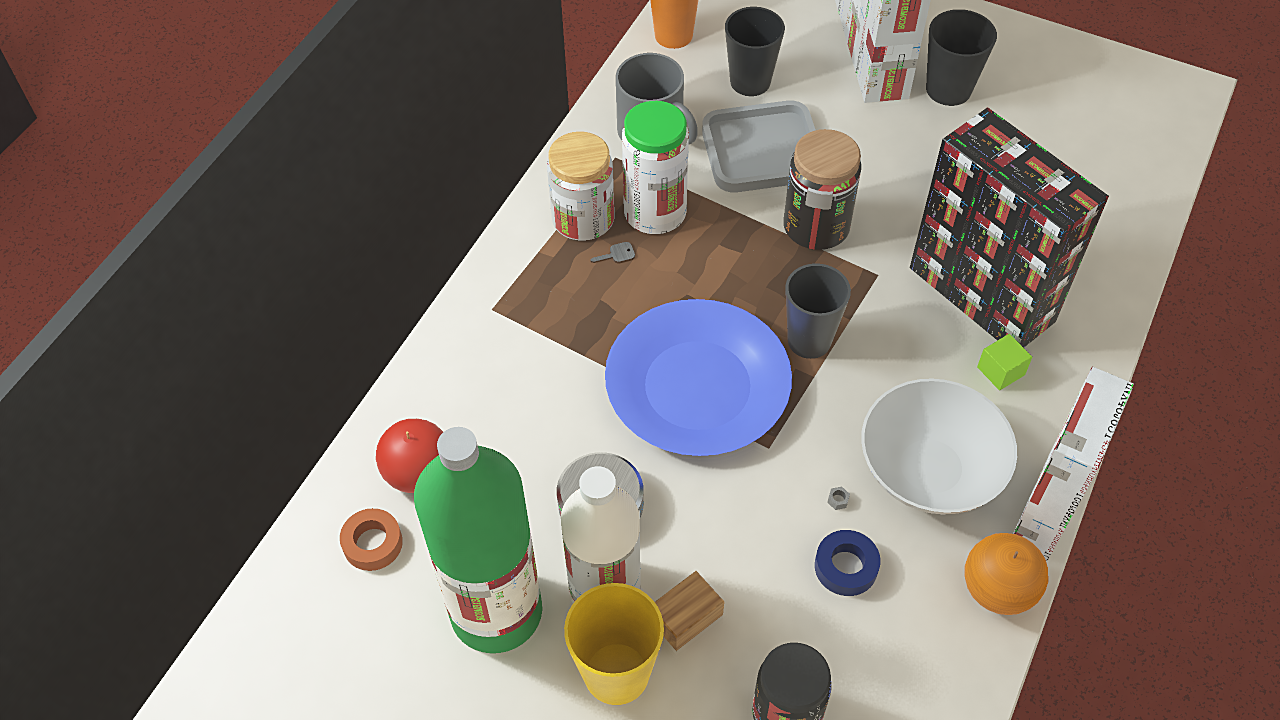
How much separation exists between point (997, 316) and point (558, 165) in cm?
49.1

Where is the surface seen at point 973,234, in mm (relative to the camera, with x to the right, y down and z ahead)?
(340, -128, 1390)

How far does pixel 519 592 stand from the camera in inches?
46.83

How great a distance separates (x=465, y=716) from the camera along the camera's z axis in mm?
1236

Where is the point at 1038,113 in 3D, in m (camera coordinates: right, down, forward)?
(0.481, -0.297, 1.645)

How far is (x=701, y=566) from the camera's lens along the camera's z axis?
1317 mm

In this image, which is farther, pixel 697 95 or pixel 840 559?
pixel 697 95

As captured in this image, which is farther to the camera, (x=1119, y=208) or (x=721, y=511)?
(x=1119, y=208)

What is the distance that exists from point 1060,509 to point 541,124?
126.4 centimetres

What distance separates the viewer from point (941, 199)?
139.9 centimetres

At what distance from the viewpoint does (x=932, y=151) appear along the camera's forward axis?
5.291 feet

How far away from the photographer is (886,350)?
145.5 centimetres

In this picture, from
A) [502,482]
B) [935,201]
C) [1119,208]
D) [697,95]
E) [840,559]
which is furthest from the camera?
[697,95]

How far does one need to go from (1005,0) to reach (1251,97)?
57.1 cm

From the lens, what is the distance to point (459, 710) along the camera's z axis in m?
1.239

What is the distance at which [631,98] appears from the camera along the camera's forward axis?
155.0 cm

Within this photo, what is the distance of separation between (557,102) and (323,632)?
1.222 m
